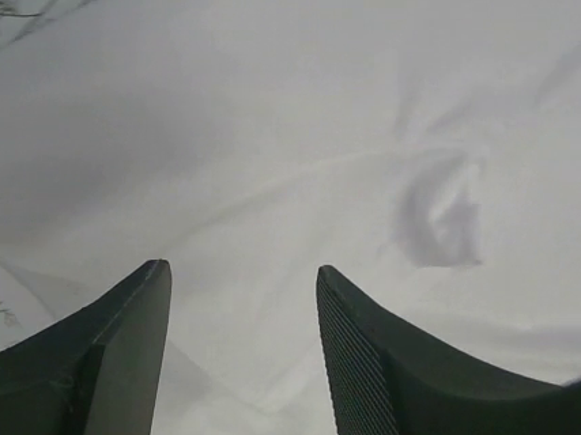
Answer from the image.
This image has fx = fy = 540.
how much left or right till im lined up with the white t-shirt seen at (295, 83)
About 2.1 cm right, I think.
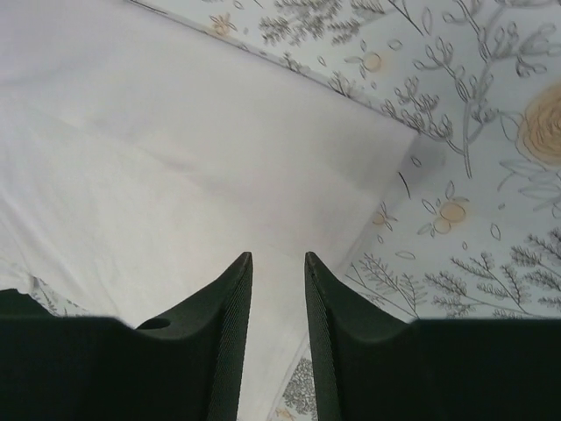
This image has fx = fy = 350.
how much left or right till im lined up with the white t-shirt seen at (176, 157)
About 7.9 cm left, I think.
